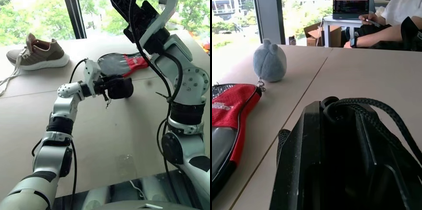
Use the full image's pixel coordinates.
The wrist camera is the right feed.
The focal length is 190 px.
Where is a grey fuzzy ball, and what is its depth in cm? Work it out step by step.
Position in the image: (269, 62)
Edge pixels: (254, 52), (285, 72)
Size in pixels = sqrt((285 - 254)^2 + (72 - 52)^2) = 37 px
True size ≈ 7.0 cm
Depth = focal length * true size / size in pixels = 190 * 7.0 / 37 = 35.9 cm
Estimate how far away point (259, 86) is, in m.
0.356
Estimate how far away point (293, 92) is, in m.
0.353
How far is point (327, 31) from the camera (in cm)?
104.3
